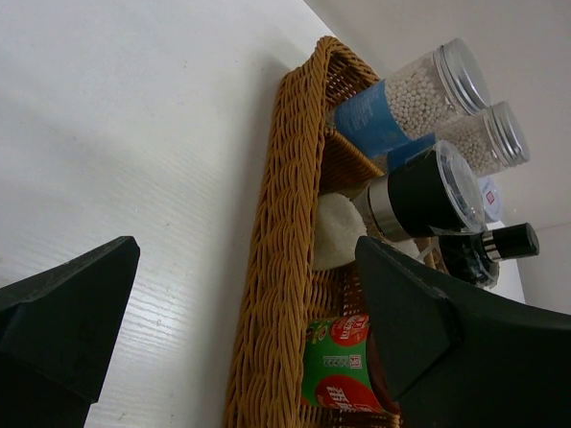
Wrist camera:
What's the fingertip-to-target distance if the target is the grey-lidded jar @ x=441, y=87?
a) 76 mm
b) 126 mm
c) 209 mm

c)

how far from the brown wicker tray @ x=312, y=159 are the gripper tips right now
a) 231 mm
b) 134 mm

b)

